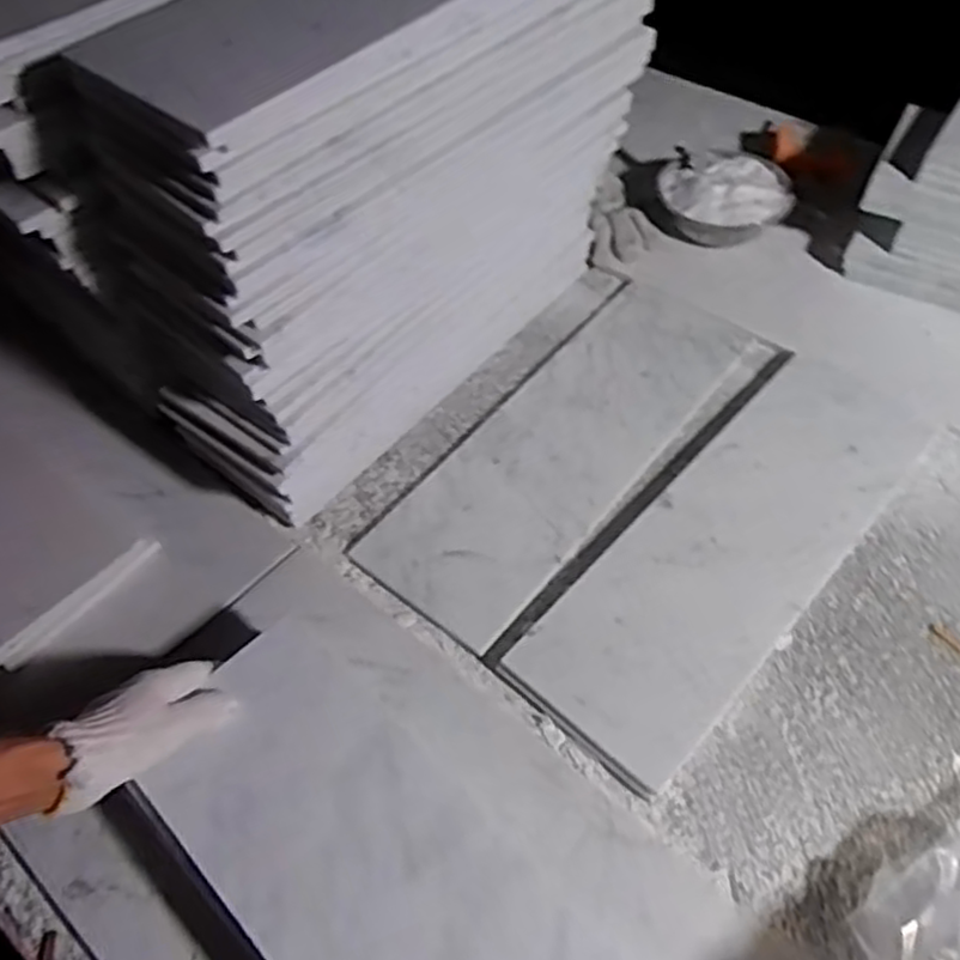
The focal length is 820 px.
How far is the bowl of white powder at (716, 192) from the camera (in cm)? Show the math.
Edges: (656, 195), (795, 196)
Physical size ≈ 16.2 cm
Apparent size = √((795 − 656)² + (196 − 195)²) = 139 px
Depth = focal length × physical size / apparent size = 820 × 16.2 / 139 = 95.6 cm
